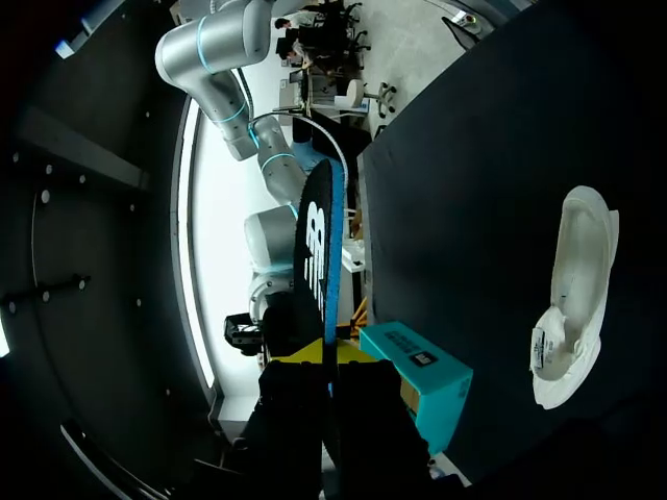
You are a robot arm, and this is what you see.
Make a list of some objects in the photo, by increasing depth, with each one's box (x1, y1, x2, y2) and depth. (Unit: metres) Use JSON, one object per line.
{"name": "teal cardboard box", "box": [360, 322, 473, 454], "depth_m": 0.334}
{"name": "white office chair", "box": [337, 79, 397, 119], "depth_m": 1.692}

